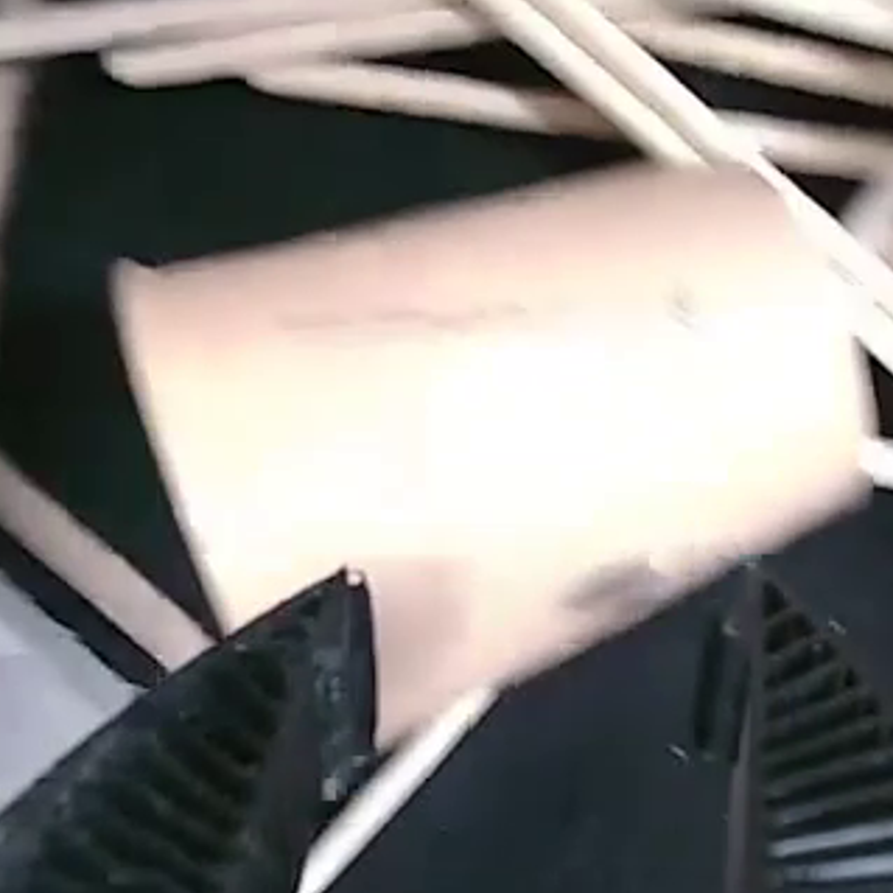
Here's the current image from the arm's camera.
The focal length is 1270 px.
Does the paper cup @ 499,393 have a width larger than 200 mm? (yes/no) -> No
